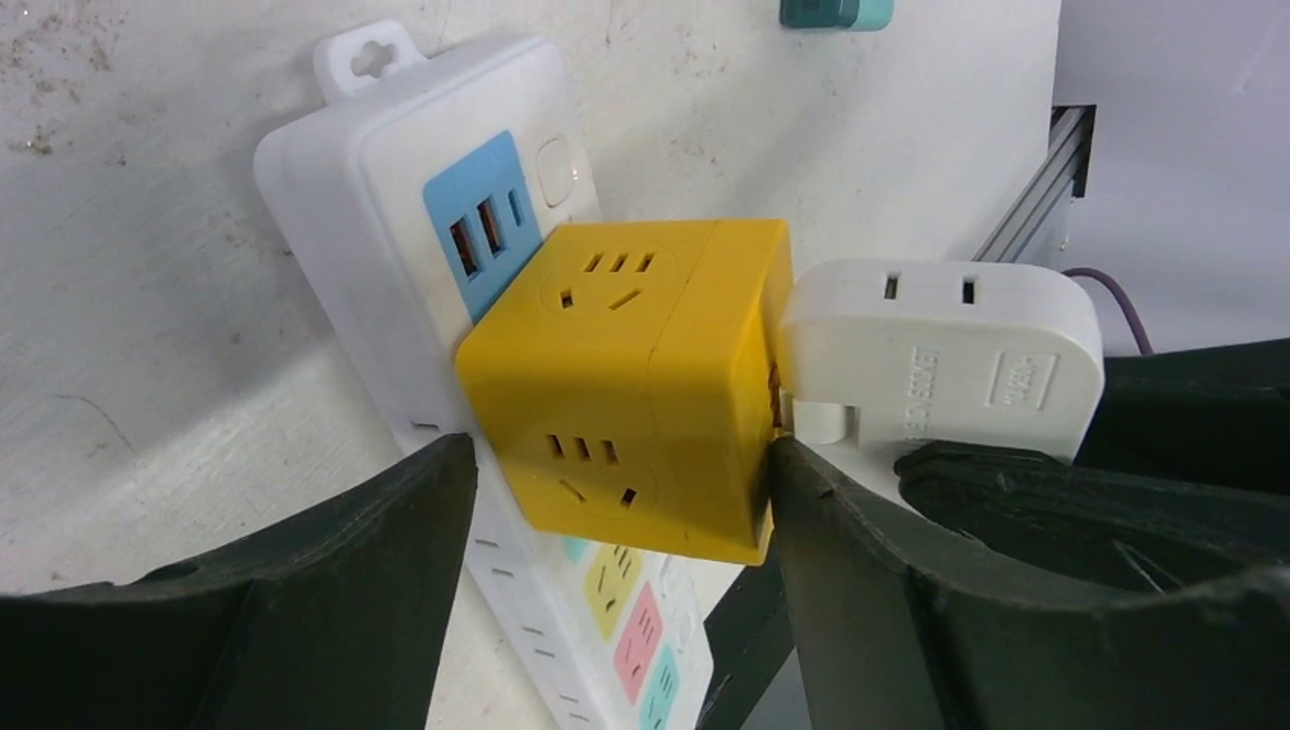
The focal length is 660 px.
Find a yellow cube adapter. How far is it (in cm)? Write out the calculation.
Position in the image: (615, 361)
Opposite edges: (457, 365), (775, 393)
Span in the image = sqrt((775 - 457)^2 + (393 - 365)^2) = 319 px
Physical span: about 6.5 cm
Depth = focal length * physical span / span in the image = 660 * 6.5 / 319 = 13.4 cm
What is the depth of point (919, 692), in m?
0.066
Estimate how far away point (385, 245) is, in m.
0.124
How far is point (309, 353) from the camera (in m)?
0.171
